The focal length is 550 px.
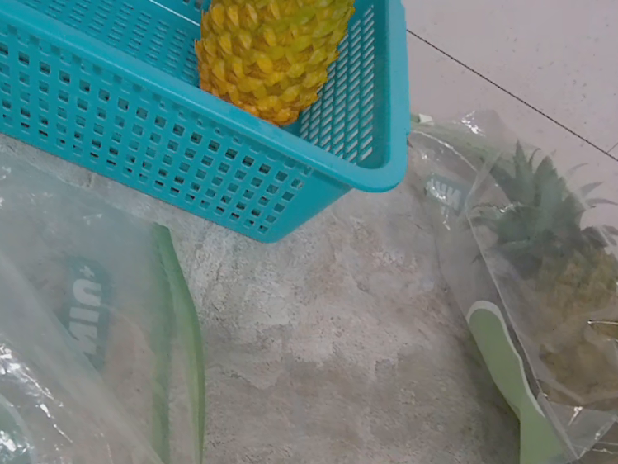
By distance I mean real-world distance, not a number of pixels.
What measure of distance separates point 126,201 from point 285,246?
110mm

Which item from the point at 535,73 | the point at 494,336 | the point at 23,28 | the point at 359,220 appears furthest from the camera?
the point at 535,73

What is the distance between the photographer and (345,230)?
1.392 ft

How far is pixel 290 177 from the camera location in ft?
1.07

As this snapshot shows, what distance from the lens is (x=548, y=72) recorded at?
0.54 m

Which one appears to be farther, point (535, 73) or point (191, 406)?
point (535, 73)

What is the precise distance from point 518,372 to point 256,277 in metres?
0.17

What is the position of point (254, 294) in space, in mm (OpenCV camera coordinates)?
(-37, 39, 351)

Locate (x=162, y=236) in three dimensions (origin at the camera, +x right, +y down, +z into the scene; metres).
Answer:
(-0.093, 0.005, 0.342)

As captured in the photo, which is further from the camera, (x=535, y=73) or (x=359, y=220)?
(x=535, y=73)

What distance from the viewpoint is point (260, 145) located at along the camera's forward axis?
1.010 feet

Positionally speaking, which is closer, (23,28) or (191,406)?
(23,28)

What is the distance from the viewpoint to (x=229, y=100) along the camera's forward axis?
421mm

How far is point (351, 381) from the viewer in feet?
1.14

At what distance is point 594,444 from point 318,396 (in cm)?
15.8

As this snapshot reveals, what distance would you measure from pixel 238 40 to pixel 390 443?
0.27 metres

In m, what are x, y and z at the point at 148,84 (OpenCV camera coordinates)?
(-0.078, -0.064, 0.274)

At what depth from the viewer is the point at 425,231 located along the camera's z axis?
46.6 centimetres

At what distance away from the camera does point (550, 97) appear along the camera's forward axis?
1.811 feet

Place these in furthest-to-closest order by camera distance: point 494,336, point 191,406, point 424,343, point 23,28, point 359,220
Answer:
point 359,220, point 424,343, point 494,336, point 191,406, point 23,28

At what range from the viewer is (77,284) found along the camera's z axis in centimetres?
29.7

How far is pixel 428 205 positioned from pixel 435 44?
0.460 feet

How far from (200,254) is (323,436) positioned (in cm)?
13.1
